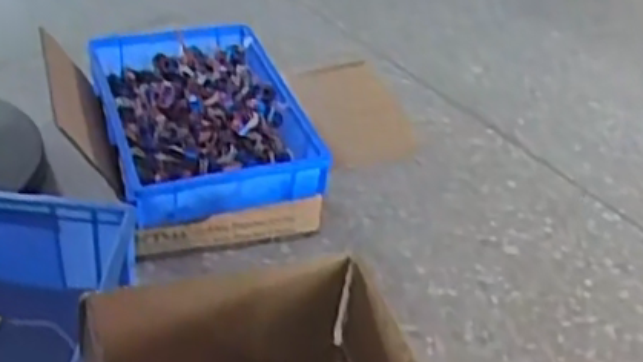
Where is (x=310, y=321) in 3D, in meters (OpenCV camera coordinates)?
(-0.013, 0.163, 1.033)

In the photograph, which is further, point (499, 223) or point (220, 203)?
point (499, 223)

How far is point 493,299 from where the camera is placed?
1347mm

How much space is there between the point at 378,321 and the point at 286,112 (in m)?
0.49

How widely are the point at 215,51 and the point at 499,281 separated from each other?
0.59 m

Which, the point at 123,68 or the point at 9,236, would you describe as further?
the point at 123,68

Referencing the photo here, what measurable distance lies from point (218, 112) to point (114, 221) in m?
0.25

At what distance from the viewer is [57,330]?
3.910 ft

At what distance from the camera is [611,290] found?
4.534 feet

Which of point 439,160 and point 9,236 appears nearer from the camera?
point 9,236

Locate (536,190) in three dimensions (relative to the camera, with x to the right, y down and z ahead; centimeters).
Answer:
(37.2, 1.7, 155.5)

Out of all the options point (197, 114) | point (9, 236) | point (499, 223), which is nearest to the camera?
point (9, 236)

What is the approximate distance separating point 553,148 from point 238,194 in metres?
0.68

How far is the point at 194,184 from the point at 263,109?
0.23 m

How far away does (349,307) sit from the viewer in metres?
1.02

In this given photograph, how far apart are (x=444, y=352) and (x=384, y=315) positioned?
335mm

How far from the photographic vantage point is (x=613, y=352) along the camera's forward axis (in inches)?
50.58

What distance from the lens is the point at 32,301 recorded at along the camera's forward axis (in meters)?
1.28

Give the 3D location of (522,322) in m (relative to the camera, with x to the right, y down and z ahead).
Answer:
(0.297, 0.210, 1.333)

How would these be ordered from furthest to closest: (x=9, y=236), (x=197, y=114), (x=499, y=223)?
(x=499, y=223), (x=197, y=114), (x=9, y=236)

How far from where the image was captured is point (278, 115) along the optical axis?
135.6cm

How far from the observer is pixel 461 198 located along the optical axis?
5.041 feet

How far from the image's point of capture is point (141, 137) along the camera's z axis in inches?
51.25
